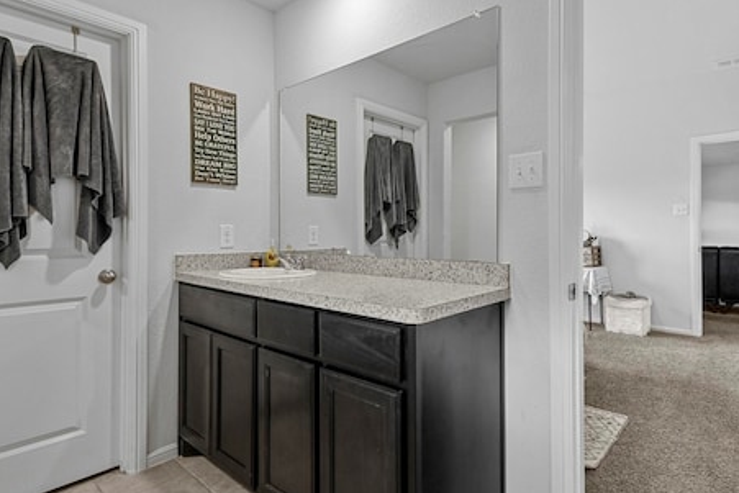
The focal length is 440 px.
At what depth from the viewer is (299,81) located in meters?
2.46

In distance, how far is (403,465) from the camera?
1.25 metres

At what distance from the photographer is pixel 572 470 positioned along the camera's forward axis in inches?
56.5

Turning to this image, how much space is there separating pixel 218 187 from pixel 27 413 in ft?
4.09

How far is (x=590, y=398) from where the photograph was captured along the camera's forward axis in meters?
2.76

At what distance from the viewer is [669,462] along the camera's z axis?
200 centimetres

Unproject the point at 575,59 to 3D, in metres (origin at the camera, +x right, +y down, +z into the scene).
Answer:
(0.70, -0.63, 1.42)

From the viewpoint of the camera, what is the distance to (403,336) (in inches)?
48.8

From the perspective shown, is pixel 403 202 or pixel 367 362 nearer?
pixel 367 362

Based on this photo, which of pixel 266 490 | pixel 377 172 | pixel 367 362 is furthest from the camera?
pixel 377 172

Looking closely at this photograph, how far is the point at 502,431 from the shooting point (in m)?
1.58

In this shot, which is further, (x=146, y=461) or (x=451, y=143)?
(x=146, y=461)

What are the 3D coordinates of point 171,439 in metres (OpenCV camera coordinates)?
(-0.96, 0.94, 2.30)

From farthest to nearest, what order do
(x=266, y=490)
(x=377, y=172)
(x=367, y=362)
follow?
(x=377, y=172)
(x=266, y=490)
(x=367, y=362)

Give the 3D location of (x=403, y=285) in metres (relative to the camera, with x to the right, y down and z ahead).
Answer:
(0.14, 0.15, 1.74)

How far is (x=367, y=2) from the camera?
6.74 feet

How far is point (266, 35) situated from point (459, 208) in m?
1.64

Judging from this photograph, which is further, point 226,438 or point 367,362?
point 226,438

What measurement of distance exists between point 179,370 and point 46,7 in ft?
5.55

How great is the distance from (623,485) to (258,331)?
1.66m

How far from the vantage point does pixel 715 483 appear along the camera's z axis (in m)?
1.83

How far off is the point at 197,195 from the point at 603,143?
4.48 m

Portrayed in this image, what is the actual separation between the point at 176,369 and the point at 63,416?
463 millimetres
